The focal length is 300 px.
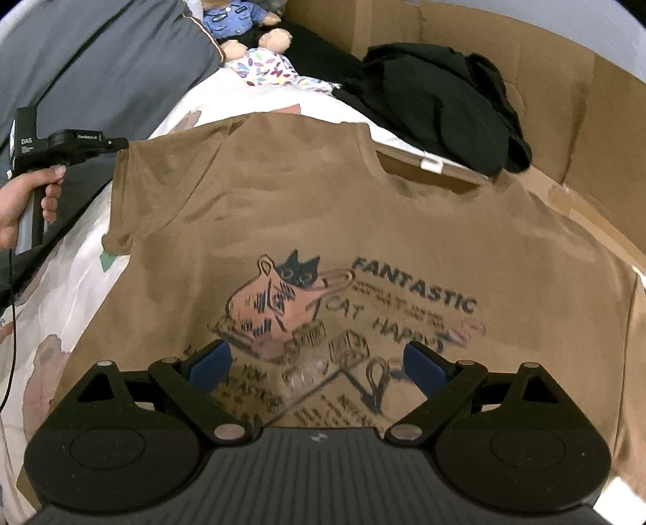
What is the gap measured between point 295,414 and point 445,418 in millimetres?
176

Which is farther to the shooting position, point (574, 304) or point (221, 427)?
point (574, 304)

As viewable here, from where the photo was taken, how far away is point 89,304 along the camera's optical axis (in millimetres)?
321

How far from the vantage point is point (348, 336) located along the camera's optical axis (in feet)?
0.80

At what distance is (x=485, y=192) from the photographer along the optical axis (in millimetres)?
290

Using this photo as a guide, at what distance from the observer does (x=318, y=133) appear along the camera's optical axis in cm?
35.5

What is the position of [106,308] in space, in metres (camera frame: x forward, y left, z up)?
(0.288, 0.255, -0.040)

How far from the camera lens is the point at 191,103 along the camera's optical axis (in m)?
0.42

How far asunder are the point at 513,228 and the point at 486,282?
0.08m

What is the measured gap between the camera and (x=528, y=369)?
0.08 metres

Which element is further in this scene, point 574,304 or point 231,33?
point 231,33

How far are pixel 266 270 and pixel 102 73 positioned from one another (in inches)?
17.34

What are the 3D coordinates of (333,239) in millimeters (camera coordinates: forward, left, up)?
(299, -11, 35)

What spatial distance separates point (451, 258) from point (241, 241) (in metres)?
0.21

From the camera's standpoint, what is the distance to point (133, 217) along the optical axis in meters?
0.38

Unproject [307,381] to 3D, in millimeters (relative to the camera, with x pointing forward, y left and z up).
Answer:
(227, 12, -83)

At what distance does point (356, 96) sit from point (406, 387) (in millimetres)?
424

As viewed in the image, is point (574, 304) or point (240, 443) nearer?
point (240, 443)

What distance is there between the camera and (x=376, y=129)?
15.16 inches

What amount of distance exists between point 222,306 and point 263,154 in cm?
19.5

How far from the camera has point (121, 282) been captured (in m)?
0.30

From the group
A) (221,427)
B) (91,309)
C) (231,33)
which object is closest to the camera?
(221,427)

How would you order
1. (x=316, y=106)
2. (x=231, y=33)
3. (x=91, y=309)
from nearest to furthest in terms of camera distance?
(x=91, y=309), (x=316, y=106), (x=231, y=33)
